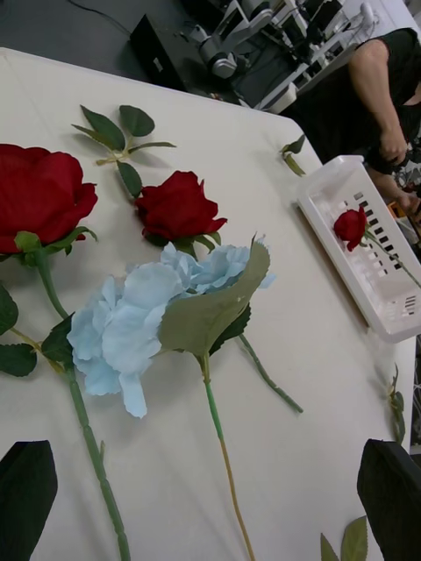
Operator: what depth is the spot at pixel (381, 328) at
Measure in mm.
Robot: 657 mm
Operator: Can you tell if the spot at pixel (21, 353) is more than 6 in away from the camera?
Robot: yes
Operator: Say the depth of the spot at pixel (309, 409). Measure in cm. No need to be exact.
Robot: 43 cm
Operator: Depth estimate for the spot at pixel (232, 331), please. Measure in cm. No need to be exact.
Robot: 28 cm
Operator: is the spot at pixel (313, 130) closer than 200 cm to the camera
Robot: yes
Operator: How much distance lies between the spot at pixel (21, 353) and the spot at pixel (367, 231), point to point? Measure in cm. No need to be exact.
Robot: 84 cm
